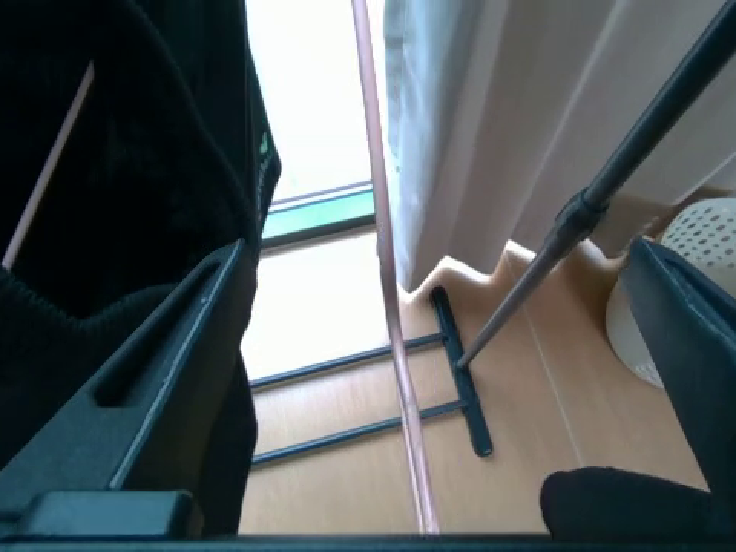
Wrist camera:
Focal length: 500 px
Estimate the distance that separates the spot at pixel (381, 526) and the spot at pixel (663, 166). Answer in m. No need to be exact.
~0.89 metres

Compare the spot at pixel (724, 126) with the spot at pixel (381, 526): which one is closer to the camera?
The spot at pixel (724, 126) sits closer.

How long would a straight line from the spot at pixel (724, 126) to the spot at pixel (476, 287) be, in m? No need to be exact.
Close to 0.61 metres.

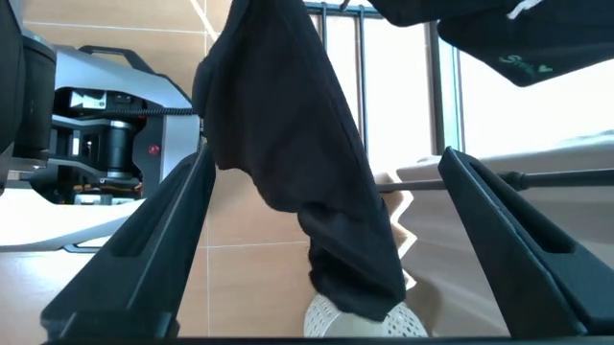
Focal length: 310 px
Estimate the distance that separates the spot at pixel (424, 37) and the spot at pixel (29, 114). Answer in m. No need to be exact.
~1.28 metres

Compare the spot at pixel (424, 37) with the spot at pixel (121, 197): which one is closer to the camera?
The spot at pixel (121, 197) sits closer.

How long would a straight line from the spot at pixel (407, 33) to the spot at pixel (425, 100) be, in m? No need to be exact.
Close to 0.28 metres.

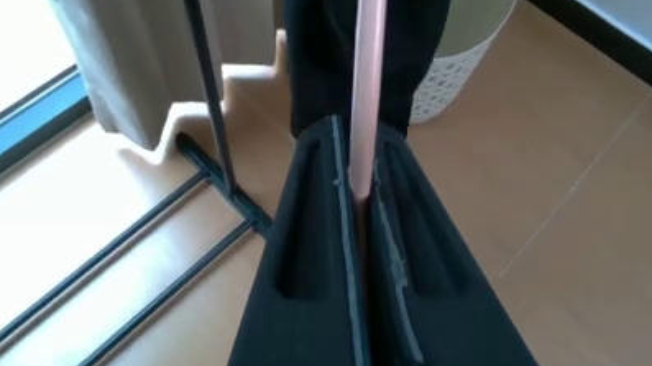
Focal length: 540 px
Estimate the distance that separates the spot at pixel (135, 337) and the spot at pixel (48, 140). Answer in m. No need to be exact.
~0.52 metres

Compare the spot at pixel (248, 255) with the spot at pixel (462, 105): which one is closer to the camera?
The spot at pixel (248, 255) sits closer.

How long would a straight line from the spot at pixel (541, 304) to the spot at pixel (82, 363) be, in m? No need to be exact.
Close to 0.92 metres.

